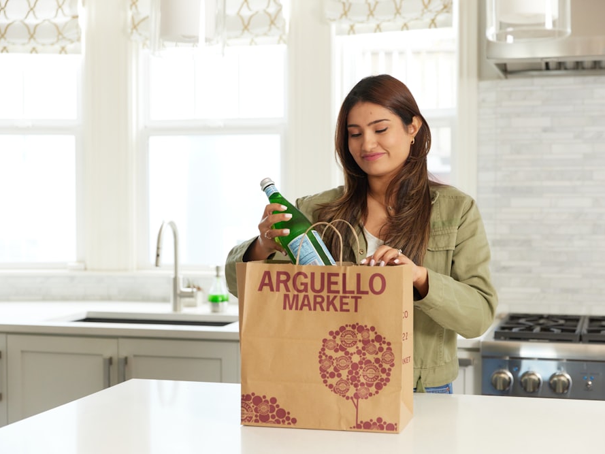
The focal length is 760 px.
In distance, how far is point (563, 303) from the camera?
3.22m

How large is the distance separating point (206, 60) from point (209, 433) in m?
2.75

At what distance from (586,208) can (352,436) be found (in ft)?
7.57

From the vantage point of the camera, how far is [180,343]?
2868mm

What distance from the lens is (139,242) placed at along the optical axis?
3.86 metres

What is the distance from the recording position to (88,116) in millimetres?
3786

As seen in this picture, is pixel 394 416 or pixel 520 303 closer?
pixel 394 416

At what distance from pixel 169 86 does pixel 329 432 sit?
2.88 metres

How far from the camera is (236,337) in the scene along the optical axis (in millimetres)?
2796

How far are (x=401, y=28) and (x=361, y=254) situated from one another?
191cm

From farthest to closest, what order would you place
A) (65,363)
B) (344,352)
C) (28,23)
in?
1. (28,23)
2. (65,363)
3. (344,352)

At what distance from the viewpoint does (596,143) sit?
10.4 feet

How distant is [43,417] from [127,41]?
270cm

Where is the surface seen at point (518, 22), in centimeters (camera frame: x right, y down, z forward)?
(52, -49, 182)

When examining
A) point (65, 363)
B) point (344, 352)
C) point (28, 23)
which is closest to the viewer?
point (344, 352)

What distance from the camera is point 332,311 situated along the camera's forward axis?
1.23 metres

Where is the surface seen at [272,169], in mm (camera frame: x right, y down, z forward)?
(-147, -282, 3761)

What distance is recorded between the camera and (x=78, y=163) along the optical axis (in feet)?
12.8

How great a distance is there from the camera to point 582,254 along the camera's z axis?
126 inches

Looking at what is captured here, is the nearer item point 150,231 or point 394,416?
point 394,416

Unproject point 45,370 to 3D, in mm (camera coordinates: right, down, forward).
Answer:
(-1012, 565, 3019)

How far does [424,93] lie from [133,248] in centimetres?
161

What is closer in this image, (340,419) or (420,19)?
(340,419)
